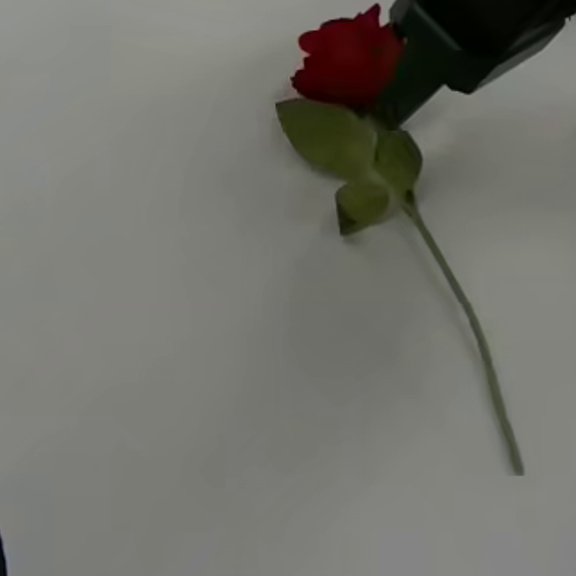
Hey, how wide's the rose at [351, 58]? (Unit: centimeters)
The rose at [351, 58]: about 6.5 centimeters.
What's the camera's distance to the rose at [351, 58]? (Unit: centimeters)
43.2 centimeters, roughly.
